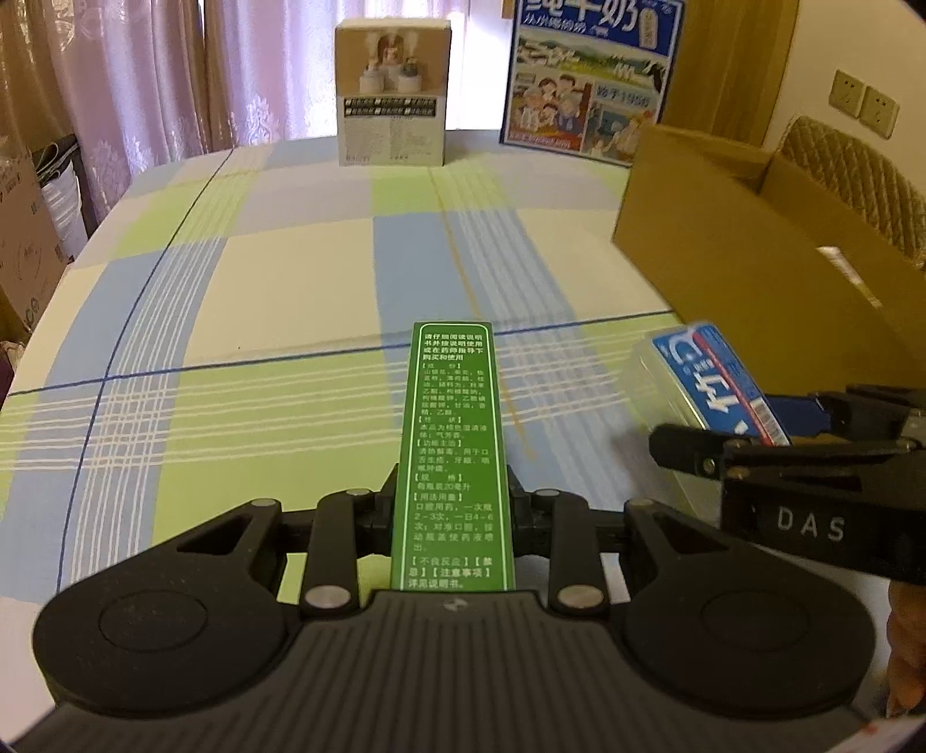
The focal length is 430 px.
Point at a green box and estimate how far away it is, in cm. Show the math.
Position in the image: (455, 441)
Opposite edges: (400, 456), (504, 456)
Apparent size = 504 - 400 = 104 px
Physical size ≈ 2.9 cm
Depth = focal length × physical size / apparent size = 430 × 2.9 / 104 = 12.0 cm
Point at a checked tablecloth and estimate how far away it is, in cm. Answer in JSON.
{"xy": [278, 325], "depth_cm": 29.6}
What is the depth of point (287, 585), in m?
0.173
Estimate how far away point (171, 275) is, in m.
0.329
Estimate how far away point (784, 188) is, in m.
0.351
